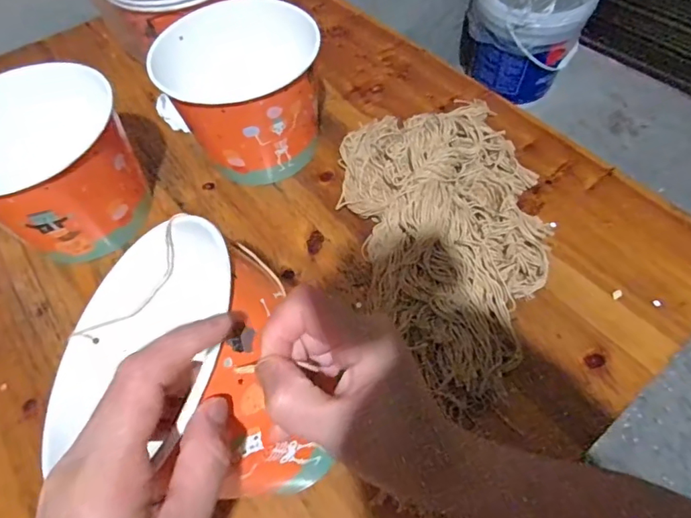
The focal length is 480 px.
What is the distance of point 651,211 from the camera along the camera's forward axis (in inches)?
18.10

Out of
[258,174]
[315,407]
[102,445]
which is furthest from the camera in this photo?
[258,174]

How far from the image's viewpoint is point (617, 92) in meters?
1.463

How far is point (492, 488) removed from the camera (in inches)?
14.03

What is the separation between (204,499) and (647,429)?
108.5cm

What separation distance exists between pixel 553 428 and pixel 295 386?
233 millimetres

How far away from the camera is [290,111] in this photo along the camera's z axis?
44.9 cm

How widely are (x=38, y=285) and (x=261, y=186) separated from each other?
24.3cm

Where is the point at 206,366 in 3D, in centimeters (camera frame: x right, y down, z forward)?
(-6.5, 4.9, 23.3)

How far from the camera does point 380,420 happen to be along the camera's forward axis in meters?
0.386

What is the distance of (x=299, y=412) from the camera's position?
8.79 inches

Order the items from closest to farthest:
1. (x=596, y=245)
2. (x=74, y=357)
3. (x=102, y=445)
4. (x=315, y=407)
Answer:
(x=102, y=445)
(x=315, y=407)
(x=74, y=357)
(x=596, y=245)

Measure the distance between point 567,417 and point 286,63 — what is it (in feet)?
1.248

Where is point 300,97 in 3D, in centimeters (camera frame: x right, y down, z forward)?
(-4.4, -15.9, 45.1)

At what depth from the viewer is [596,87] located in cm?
145.9

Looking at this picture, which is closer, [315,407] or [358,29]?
[315,407]

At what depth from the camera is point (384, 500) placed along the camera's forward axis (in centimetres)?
36.9

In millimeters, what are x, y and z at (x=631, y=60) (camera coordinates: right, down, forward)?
(939, -656, 1497)

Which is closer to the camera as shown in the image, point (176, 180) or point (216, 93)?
point (216, 93)

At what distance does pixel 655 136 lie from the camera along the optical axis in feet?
4.489

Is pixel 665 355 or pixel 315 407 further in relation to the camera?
pixel 665 355

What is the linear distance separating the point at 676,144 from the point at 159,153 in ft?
4.651

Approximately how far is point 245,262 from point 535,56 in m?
1.244
